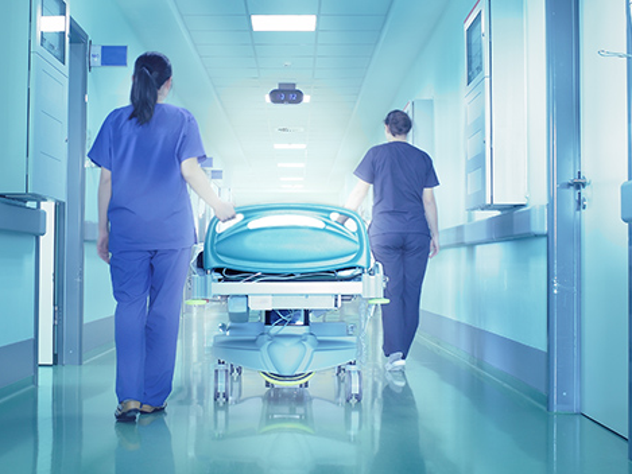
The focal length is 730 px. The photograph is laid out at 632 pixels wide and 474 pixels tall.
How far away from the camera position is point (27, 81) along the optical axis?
3394 millimetres

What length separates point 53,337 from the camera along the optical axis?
481cm

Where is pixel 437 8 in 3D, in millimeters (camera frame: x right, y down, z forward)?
(1050, -1987, 6401)

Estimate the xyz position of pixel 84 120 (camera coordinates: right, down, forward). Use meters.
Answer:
(-1.66, -0.83, 5.12)

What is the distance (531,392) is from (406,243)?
3.70ft

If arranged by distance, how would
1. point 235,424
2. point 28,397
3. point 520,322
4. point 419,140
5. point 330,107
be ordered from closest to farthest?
point 235,424, point 28,397, point 520,322, point 419,140, point 330,107

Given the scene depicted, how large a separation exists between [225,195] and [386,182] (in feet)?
30.8

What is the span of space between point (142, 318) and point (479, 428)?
1.50 m

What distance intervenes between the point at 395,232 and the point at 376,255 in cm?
19

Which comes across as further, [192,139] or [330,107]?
[330,107]

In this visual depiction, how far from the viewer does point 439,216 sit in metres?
7.13

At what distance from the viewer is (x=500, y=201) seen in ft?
12.8

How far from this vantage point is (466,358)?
541cm

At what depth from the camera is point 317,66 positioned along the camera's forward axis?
8.57 m

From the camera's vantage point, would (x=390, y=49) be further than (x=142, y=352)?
Yes

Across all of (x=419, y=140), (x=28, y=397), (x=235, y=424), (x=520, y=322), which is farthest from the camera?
(x=419, y=140)

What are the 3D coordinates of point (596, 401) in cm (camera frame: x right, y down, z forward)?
(123, 73, 328)

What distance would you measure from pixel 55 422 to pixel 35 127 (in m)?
1.41

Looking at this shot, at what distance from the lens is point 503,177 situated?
12.8ft

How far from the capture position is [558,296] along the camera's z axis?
3.39m

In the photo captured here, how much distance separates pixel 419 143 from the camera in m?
7.09

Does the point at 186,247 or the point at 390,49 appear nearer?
the point at 186,247

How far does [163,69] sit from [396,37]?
4398mm
